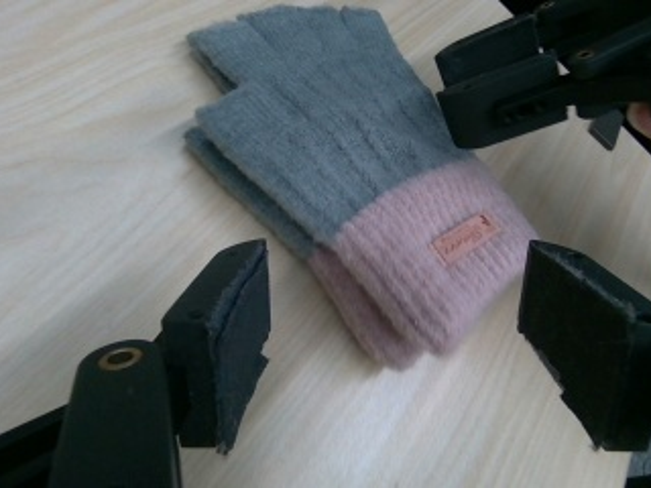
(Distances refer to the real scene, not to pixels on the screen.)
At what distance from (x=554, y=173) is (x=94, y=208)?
0.760ft

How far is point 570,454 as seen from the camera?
179 millimetres

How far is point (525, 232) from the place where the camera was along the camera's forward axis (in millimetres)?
179

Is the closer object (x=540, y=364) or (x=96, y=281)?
(x=96, y=281)

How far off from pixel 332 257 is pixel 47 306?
88mm

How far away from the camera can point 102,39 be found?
175 mm

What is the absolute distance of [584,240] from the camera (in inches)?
9.22

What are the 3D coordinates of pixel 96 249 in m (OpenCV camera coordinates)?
(-0.072, 0.002, 0.145)

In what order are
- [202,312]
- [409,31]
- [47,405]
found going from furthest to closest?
[409,31], [47,405], [202,312]

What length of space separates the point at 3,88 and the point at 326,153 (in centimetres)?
11.1

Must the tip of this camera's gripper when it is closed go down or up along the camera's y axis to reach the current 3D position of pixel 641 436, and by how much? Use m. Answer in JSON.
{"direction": "down", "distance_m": 0.024}

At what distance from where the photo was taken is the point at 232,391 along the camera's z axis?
0.079 meters

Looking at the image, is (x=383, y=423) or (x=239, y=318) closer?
(x=239, y=318)

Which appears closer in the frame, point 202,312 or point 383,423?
point 202,312

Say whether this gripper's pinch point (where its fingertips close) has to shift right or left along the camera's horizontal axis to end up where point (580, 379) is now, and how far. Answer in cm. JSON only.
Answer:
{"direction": "right", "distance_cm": 2.8}

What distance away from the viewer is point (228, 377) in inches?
3.04

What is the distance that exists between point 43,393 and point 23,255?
0.041 metres

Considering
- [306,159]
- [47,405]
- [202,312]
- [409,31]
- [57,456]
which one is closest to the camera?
[57,456]

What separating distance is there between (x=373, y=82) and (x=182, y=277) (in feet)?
0.404

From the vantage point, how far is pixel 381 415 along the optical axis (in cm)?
15.7

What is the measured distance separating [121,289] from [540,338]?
12.2 cm

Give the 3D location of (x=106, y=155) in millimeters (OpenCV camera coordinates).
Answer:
(-75, -31, 158)

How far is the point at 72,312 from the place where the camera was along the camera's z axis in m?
0.136

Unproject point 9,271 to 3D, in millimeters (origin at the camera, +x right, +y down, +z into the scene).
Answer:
(-92, 8, 135)

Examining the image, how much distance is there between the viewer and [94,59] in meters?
0.170

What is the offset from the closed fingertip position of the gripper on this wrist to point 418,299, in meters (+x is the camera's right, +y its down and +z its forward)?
(0.014, 0.012, 0.039)

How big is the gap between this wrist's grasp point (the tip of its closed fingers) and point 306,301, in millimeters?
58
